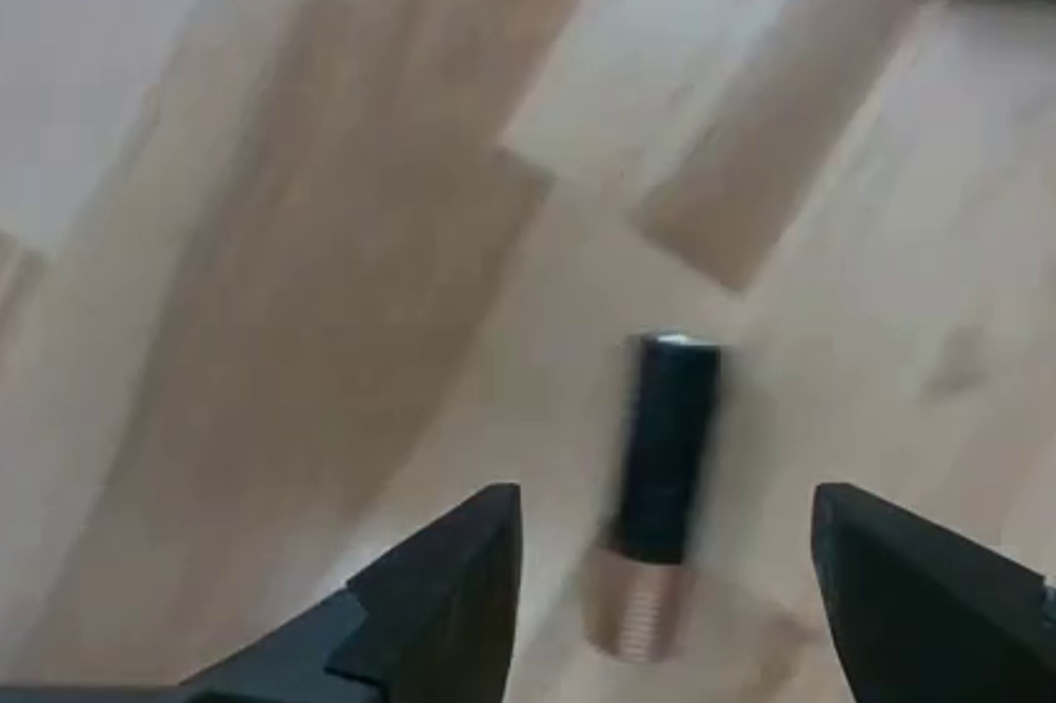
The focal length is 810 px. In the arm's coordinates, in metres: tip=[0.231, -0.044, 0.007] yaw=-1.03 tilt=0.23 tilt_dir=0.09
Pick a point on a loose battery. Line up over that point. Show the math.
Loose battery: pixel (661, 489)
Where the gripper would land: (666, 501)
Error right in the image ~ -0.001 m
Error up in the image ~ 0.002 m
Image right, in the arm's axes = (cos(yaw), sin(yaw)) = (cos(-1.03), sin(-1.03)) = (0.515, -0.857)
Image up, in the arm's axes = (-sin(yaw), cos(yaw)) = (0.857, 0.515)
Move = error right * image right + error up * image up = -0.001 * (0.515, -0.857) + 0.002 * (0.857, 0.515) = (0.001, 0.002) m
New position = tip + move = (0.231, -0.044) + (0.001, 0.002) = (0.232, -0.042) m
Distance to move = sqrt(0.001**2 + 0.002**2) = 0.002 m
Lined up before the move (within 0.02 m)? 0.002 < 0.02, so yes
